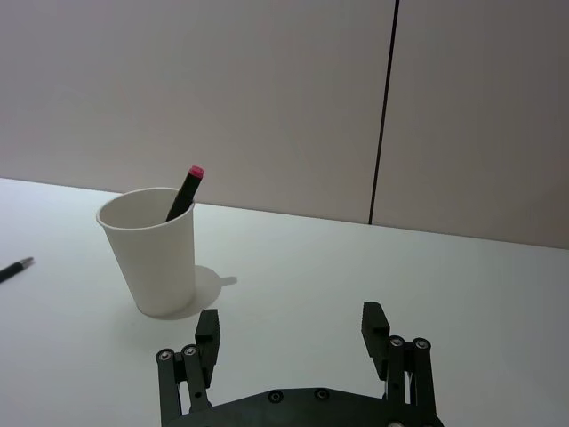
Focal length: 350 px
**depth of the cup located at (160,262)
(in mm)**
314

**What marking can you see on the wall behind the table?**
a thin dark near-vertical line

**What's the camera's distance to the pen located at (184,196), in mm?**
325

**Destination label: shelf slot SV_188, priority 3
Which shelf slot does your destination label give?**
The label gives shelf slot SV_188.

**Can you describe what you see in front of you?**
A pale cup holding a marker stands on a white table, with a dark pen lying to its left and a plain wall behind, seen past two black gripper fingers.

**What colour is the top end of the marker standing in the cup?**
pinkish red

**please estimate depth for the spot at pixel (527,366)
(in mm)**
295

